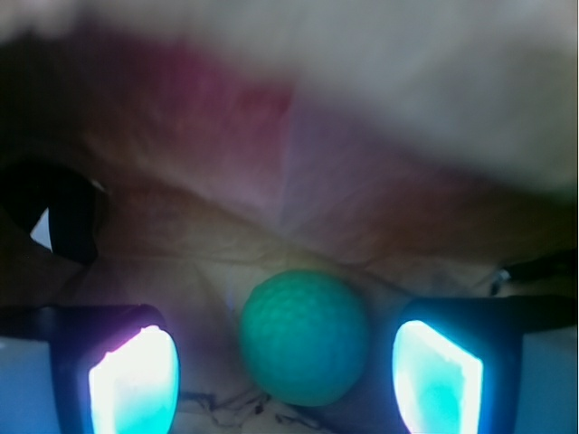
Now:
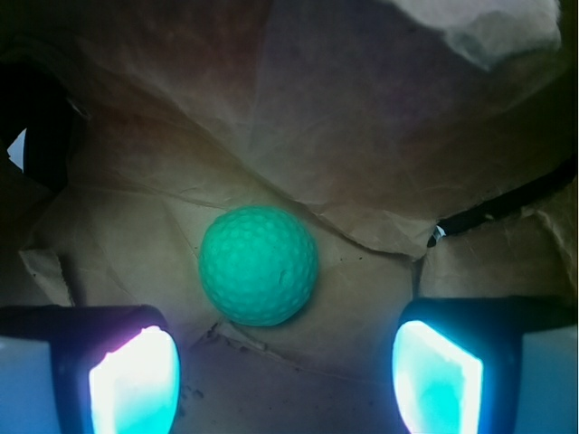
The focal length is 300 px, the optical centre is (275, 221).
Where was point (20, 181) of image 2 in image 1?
[50, 261]
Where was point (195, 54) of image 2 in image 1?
[210, 142]
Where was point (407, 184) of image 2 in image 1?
[464, 239]
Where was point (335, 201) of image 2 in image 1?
[379, 254]
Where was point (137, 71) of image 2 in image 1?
[150, 162]
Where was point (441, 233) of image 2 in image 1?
[505, 277]
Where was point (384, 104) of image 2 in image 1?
[437, 173]
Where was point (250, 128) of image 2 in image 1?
[279, 206]
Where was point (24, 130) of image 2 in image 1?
[46, 210]
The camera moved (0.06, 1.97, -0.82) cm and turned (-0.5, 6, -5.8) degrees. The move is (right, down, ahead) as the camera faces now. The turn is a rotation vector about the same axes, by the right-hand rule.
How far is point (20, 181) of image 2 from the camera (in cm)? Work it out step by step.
Same point in image 1: (50, 261)
Lens distortion: too large to triangulate
Estimated depth ≈ 10.4 cm
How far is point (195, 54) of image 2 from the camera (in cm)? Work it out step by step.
Same point in image 1: (210, 142)
Lens distortion: small
Corrected for the turn = (210, 142) rotated by (0.5, -6, 5.8) degrees = (185, 129)
Parallax in y = 129 - 54 = 75 px
Pixels from centre = 129 - 221 = -92 px
Depth = (focal length · move down - pixels from centre · move ahead) / parallax = (300 · 1.97 - (-92) · (-0.82)) / 75 = (591 - 75.44) / 75 = 515.56 / 75 = 6.9 cm
